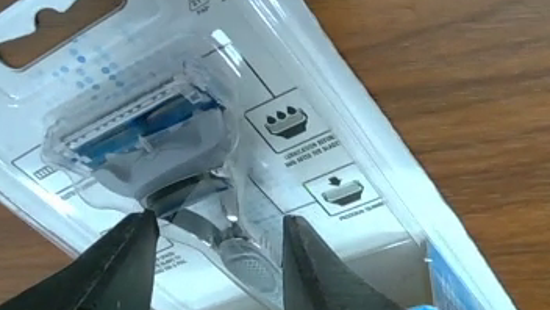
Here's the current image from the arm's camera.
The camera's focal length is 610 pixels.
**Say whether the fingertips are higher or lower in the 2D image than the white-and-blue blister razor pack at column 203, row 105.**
lower

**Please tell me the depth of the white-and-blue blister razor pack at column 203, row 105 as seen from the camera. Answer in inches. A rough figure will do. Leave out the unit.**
5

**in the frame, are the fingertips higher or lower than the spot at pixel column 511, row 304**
higher

